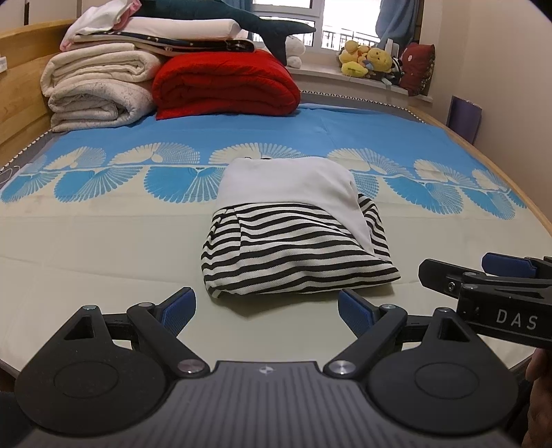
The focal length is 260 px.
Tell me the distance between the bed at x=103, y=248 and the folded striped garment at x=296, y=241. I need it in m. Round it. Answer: 0.33
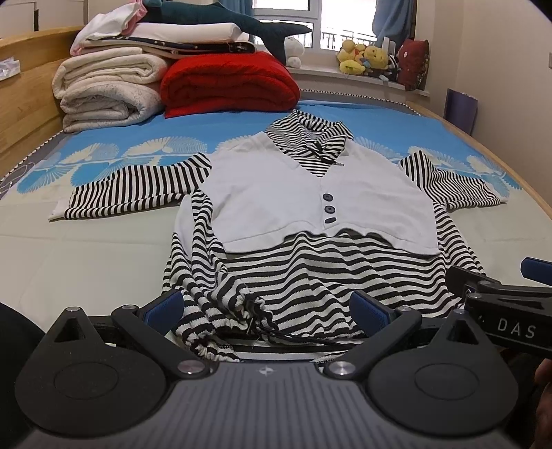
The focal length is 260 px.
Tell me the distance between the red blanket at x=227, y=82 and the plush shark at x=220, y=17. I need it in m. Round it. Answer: 0.40
